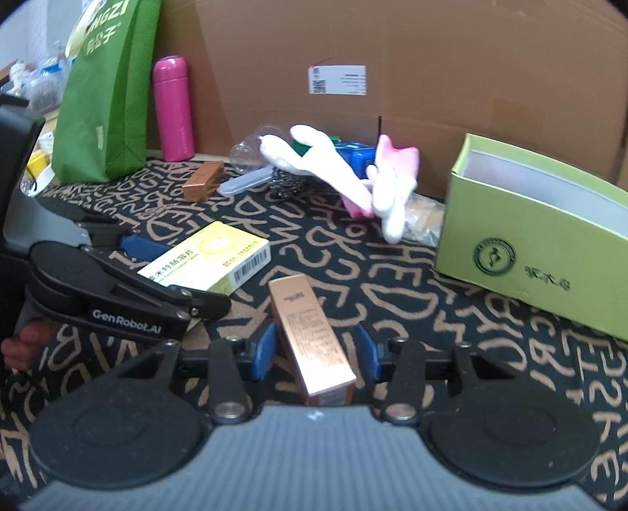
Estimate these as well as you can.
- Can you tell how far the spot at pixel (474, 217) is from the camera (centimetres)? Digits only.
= 18.8
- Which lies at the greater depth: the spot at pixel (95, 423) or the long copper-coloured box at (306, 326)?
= long copper-coloured box at (306, 326)
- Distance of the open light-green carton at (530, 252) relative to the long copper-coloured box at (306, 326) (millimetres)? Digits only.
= 172
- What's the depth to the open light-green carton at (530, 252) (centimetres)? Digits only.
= 17.5
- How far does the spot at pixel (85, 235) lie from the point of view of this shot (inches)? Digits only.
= 5.5
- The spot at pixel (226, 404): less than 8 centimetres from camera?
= Yes
